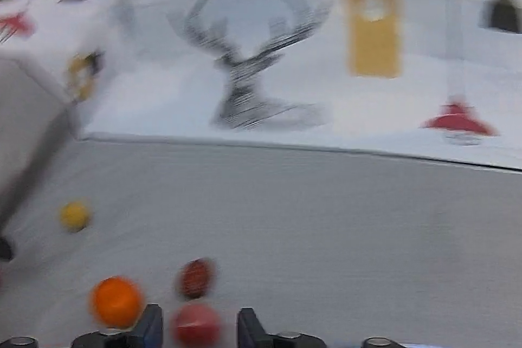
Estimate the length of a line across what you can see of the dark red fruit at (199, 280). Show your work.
Physical size ≈ 2.4 cm
Endpoints: (179, 274), (212, 284)
Size in pixels = √((212 − 179)² + (284 − 274)²) = 34 px
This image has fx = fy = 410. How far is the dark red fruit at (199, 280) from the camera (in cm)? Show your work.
Depth = focal length × physical size ÷ size in pixels = 410 × 2.4 ÷ 34 = 28.9 cm
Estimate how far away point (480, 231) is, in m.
0.269
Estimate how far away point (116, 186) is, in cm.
39.8
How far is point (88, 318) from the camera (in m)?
0.286
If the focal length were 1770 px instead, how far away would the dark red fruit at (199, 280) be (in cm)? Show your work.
Depth = focal length × physical size ÷ size in pixels = 1770 × 2.4 ÷ 34 = 124.9 cm
